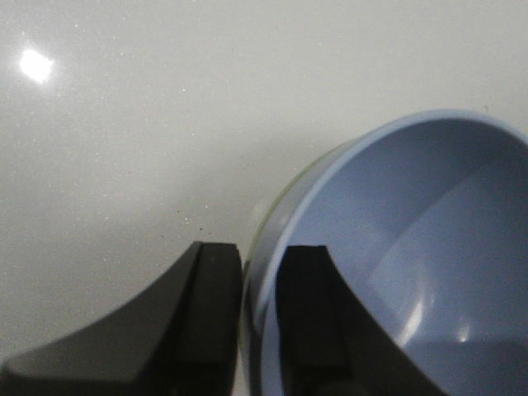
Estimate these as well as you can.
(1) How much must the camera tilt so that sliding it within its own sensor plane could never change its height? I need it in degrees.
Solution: 4 degrees
